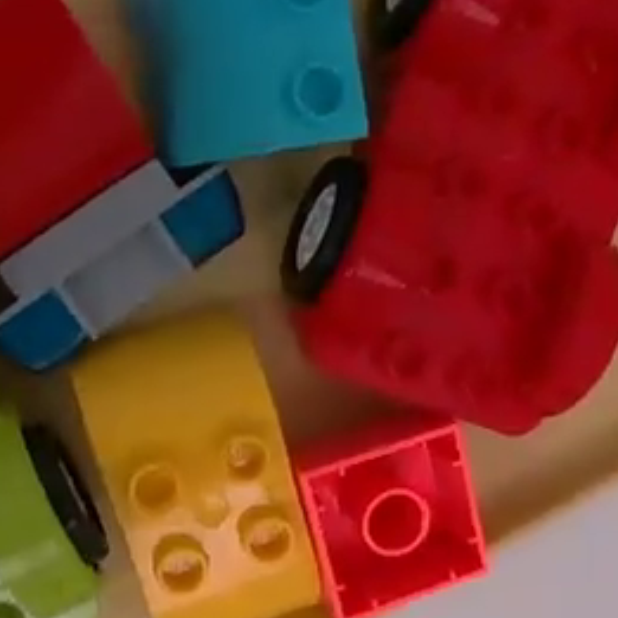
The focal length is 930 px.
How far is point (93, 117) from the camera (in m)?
0.143
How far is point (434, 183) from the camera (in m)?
0.160
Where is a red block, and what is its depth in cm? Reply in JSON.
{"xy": [3, 114], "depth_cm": 13.6}
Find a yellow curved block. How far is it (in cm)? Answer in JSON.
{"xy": [176, 406], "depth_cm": 16.2}
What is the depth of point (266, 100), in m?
0.144
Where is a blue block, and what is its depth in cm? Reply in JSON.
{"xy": [240, 20], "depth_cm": 14.1}
